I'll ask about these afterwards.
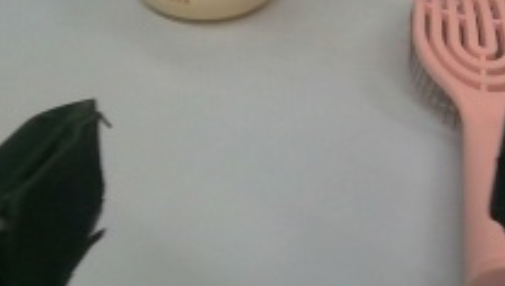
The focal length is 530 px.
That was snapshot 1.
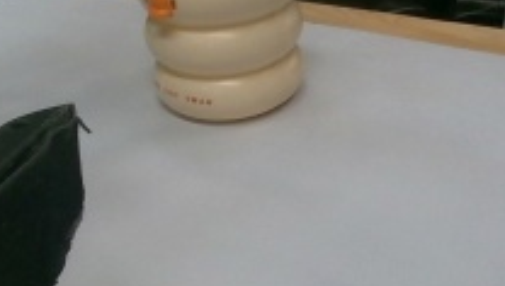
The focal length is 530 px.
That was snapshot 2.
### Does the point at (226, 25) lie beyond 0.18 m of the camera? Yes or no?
yes

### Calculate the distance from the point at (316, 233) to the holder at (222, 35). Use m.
0.125 m

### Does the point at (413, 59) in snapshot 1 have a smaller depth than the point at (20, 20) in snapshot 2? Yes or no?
yes

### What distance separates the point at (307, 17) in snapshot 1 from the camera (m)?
0.344 m

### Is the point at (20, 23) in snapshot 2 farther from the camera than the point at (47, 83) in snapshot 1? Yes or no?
yes

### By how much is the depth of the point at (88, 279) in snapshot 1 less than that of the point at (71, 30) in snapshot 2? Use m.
0.293 m

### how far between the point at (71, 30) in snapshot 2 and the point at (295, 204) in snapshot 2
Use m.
0.336 m

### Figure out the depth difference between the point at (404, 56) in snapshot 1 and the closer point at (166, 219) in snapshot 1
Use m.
0.084 m

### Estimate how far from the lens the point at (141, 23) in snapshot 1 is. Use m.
0.339 m

